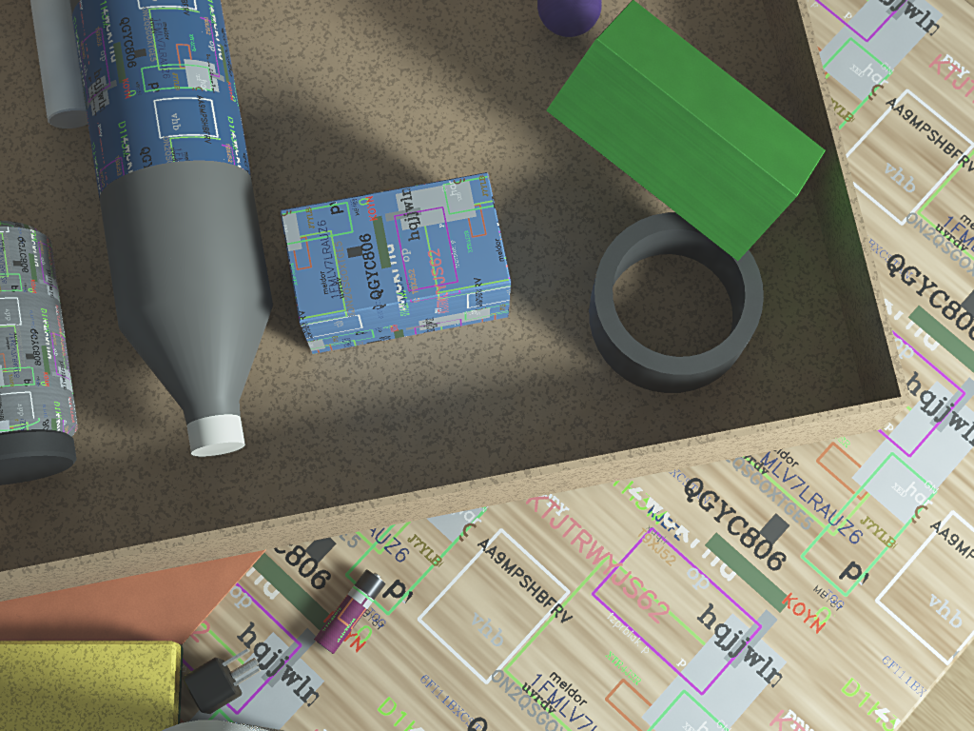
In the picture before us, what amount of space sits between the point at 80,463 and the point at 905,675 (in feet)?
1.621

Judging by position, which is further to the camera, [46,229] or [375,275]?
[46,229]

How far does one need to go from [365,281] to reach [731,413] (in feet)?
0.765

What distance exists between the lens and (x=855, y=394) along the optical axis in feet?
3.191

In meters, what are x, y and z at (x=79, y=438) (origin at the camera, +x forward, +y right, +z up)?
(0.964, -0.240, -0.043)

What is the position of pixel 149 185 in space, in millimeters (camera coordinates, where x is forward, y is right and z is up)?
(909, -187, 100)

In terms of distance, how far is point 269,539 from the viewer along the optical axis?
3.008 feet

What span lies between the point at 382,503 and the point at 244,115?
0.913 feet

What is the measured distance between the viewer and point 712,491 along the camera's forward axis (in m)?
0.964

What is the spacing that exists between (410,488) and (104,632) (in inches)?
7.63

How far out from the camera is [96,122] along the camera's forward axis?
93.6 centimetres

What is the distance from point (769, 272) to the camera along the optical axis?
3.248ft

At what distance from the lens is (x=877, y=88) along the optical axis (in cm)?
102.4

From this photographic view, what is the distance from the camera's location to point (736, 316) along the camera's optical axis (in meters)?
0.964

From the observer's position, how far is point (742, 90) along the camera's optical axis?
0.923 m

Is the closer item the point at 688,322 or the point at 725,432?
the point at 725,432
